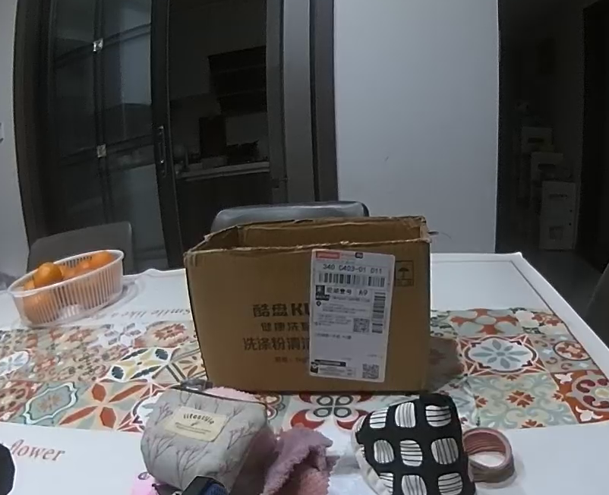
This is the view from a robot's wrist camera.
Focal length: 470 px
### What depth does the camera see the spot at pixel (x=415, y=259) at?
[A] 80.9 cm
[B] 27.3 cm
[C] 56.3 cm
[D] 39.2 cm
D

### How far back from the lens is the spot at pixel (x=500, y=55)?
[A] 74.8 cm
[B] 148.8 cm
B

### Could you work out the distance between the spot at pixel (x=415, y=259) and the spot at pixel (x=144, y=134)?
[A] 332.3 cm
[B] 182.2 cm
B

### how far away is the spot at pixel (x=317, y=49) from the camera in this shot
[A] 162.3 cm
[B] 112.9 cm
A

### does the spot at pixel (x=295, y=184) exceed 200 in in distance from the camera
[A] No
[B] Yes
A

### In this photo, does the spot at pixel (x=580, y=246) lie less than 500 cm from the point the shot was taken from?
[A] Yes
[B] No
A

